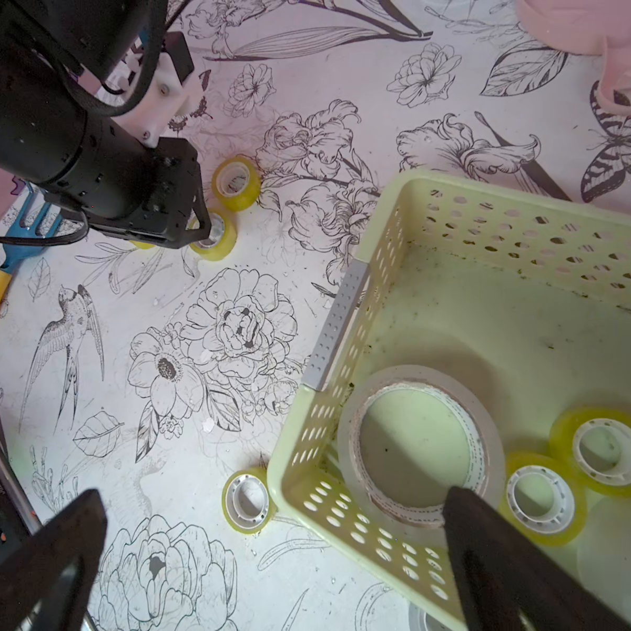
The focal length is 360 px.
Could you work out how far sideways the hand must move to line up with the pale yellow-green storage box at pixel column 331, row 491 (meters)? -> right by 0.037
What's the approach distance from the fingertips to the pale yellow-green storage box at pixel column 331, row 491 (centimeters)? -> 10.5
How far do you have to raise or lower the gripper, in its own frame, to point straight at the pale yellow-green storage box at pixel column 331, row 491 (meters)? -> down by 0.126
